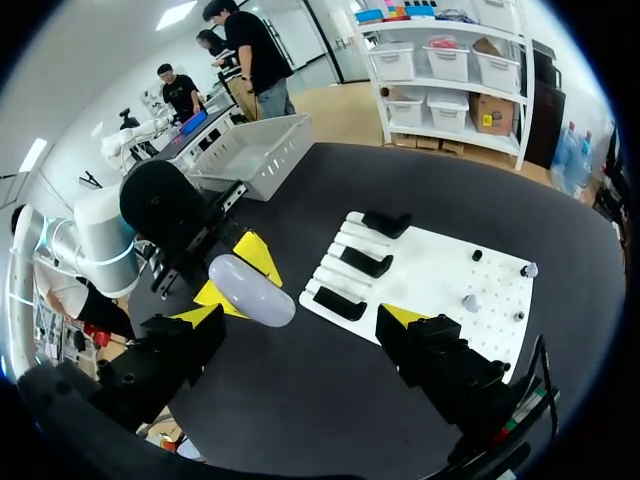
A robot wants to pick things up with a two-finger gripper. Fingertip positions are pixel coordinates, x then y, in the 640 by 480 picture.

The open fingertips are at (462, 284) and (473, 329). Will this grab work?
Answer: Yes

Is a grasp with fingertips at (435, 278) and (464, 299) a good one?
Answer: No

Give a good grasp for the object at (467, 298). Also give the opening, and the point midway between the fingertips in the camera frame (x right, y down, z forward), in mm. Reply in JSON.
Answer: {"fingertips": [[453, 310], [477, 302]], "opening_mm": 32, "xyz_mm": [172, 80, 172]}

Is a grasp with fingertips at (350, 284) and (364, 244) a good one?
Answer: Yes

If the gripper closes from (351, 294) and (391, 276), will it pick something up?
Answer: No

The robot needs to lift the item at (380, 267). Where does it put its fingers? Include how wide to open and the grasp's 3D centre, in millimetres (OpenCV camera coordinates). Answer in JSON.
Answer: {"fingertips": [[360, 282], [374, 252]], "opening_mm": 43, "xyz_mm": [73, 41, 250]}

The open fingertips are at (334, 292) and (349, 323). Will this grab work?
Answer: No

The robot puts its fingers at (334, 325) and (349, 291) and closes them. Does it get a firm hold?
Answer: Yes

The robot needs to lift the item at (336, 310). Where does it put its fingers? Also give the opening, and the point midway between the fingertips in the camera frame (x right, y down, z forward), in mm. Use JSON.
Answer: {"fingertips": [[333, 323], [349, 291]], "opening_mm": 44, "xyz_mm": [40, 87, 236]}

